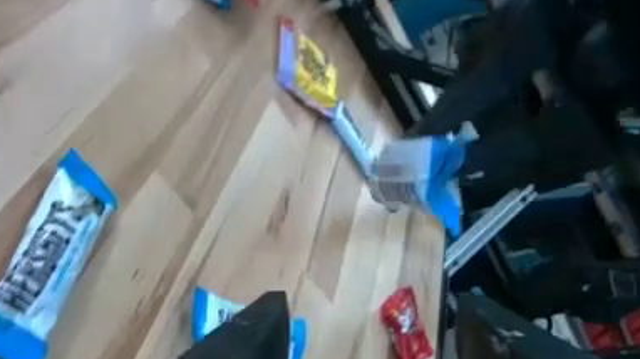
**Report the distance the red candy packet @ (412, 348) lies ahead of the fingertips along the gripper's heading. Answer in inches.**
13.3 in forward.

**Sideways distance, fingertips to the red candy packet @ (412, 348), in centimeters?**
6.7 cm to the right, roughly.

